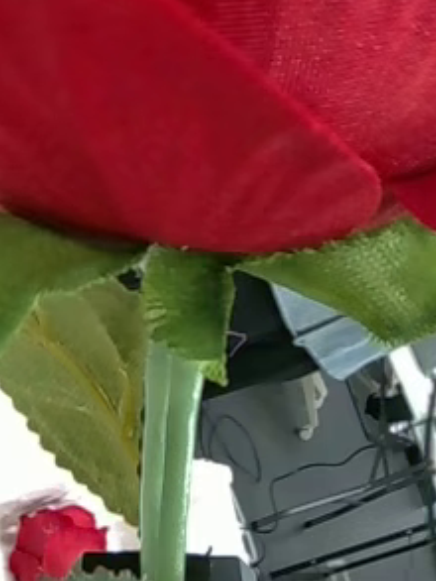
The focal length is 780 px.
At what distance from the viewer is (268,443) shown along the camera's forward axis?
3395 mm

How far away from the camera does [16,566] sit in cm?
59.5

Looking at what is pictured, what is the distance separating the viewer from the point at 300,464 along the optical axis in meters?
3.623

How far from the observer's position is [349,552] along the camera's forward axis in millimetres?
3178
